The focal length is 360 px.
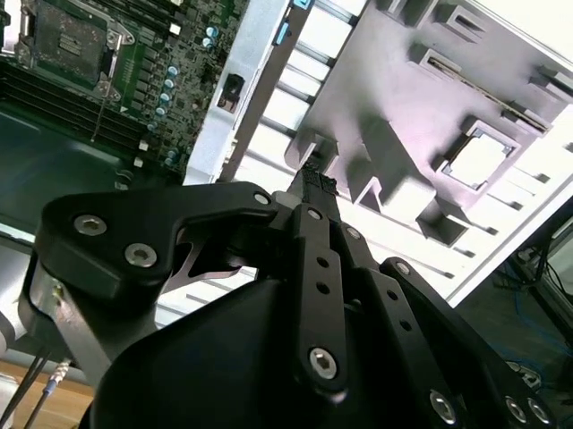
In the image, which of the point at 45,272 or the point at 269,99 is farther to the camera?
the point at 269,99

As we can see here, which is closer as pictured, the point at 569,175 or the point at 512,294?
the point at 569,175

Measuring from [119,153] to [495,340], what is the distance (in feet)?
6.324

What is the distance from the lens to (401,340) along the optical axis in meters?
0.076

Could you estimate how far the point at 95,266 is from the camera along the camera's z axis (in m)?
0.067

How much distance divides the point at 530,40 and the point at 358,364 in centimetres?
36.1

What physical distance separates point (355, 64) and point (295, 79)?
0.190 feet

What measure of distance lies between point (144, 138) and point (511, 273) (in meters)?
1.261

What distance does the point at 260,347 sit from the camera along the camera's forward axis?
0.225 ft

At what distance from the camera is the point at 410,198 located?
0.795ft

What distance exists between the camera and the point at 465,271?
1.509 ft

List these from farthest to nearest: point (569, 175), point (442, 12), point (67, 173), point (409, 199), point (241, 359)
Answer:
1. point (569, 175)
2. point (67, 173)
3. point (442, 12)
4. point (409, 199)
5. point (241, 359)

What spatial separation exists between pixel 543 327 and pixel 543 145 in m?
1.716

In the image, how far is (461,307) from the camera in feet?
5.259

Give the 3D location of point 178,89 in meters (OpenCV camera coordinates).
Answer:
(-0.100, -0.116, 0.333)

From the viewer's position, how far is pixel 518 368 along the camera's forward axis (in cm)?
181.6

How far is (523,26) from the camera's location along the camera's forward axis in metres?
0.308

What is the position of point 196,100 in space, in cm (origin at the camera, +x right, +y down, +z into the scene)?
(-8.4, -10.6, 33.5)

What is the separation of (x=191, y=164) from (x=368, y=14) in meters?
0.217

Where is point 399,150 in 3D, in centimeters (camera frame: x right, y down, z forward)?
(9.1, -4.9, 28.2)

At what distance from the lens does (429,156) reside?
1.222ft

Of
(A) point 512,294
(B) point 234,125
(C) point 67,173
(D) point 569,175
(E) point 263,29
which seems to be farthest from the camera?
(A) point 512,294

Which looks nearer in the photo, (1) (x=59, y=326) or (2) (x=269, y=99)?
(1) (x=59, y=326)
